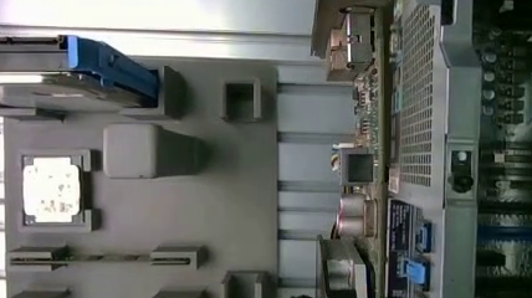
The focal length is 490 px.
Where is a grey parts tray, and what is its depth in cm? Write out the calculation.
Position in the image: (179, 245)
Edge pixels: (6, 190), (276, 190)
Size in the image = 276 - 6 = 270 px
Physical size: about 21.6 cm
Distance from the camera = focal length * physical size / size in the image = 490 * 21.6 / 270 = 39.2 cm
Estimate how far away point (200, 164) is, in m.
0.396
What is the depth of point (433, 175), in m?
0.256
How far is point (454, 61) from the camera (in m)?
0.236
